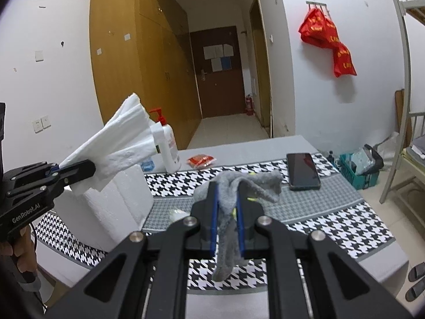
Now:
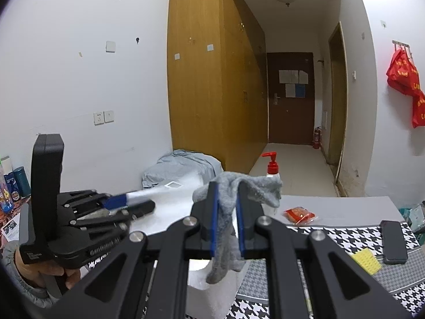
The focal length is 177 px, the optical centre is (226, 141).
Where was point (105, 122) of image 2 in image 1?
[43, 129]
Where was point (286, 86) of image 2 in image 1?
[212, 61]
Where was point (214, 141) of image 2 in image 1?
hidden
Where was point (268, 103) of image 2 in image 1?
[196, 80]
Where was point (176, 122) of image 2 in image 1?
[106, 114]
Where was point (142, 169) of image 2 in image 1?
hidden
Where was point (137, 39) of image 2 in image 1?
[62, 43]
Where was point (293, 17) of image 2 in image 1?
out of view
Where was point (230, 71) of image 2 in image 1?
[148, 55]
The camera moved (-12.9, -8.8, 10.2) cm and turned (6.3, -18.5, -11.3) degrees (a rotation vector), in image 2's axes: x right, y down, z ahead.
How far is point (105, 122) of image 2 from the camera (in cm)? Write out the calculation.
Same point in image 1: (43, 129)
Lens distortion: too large to triangulate
Depth by eye ≈ 103.0 cm
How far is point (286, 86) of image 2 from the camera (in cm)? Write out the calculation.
Same point in image 1: (212, 61)
Lens distortion: too large to triangulate
Depth by eye ≈ 352.1 cm
